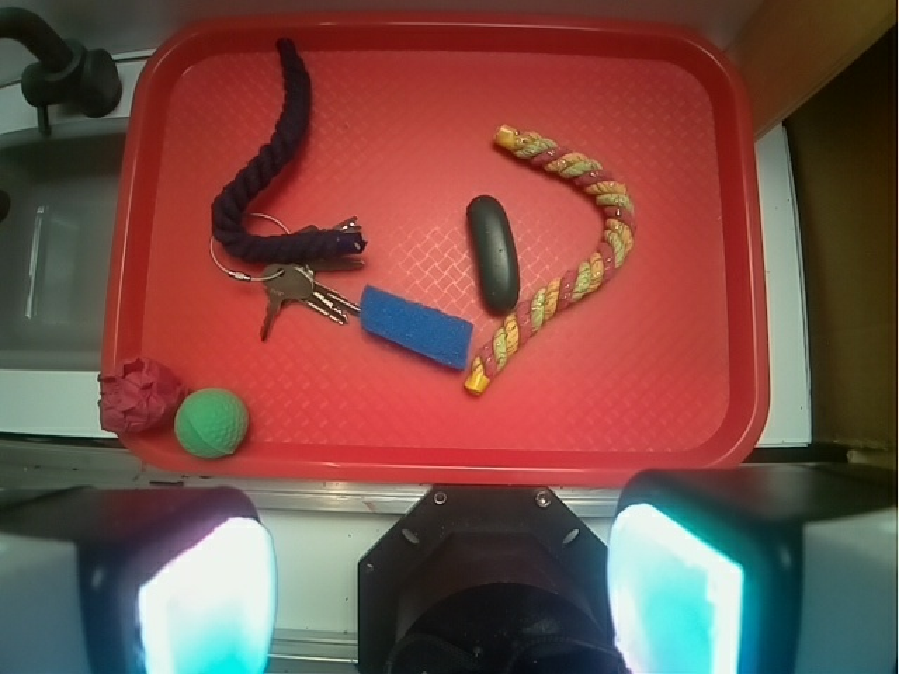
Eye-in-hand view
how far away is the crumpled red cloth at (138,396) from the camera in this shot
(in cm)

26.4 cm.

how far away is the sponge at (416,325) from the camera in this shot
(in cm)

28.1 cm.

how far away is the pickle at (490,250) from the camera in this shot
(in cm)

27.8 cm.

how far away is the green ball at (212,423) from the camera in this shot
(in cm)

26.4 cm.

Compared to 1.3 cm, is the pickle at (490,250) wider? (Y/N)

Y.

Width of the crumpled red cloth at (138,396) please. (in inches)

1.9 in.

